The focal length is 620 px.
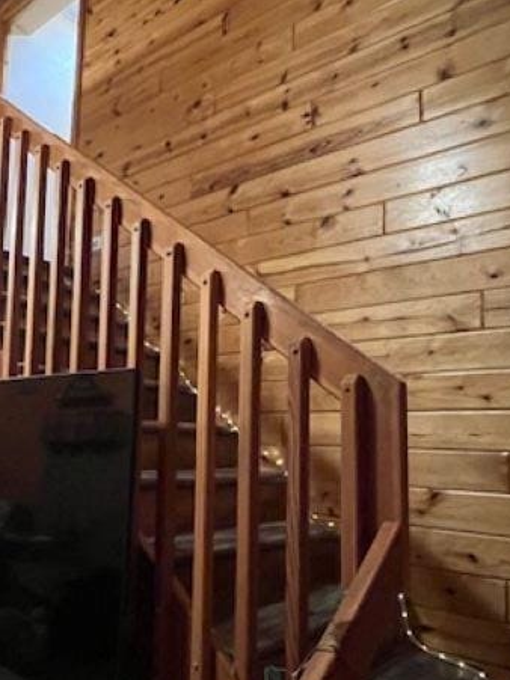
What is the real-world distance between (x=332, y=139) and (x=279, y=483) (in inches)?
55.2

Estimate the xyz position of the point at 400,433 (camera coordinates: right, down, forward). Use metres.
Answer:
(0.27, 0.18, 1.21)

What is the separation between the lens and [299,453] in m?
1.30

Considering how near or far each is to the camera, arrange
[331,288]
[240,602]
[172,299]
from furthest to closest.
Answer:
[331,288], [172,299], [240,602]

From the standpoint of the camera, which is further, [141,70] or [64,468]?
[141,70]

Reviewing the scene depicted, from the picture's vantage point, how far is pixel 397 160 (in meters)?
2.42

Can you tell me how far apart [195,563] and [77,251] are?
1.04 m

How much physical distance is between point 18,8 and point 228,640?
4834mm

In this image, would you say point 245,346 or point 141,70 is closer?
point 245,346

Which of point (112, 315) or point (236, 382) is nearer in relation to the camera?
point (112, 315)

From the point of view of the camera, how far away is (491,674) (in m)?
1.96

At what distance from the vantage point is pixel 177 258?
1.61m

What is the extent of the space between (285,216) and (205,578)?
5.79ft

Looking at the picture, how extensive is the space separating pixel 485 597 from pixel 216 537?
2.86ft

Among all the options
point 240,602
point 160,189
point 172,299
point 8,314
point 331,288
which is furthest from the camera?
point 160,189

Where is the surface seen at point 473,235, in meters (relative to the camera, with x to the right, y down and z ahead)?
(0.71, -0.34, 2.20)

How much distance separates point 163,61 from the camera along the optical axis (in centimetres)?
344

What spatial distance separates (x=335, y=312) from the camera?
2.49m

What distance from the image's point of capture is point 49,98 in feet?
15.0

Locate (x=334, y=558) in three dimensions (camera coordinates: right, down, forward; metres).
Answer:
(0.27, 0.76, 2.16)

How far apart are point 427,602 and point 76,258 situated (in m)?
1.62

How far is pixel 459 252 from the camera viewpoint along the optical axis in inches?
87.6

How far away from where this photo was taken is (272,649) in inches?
55.8
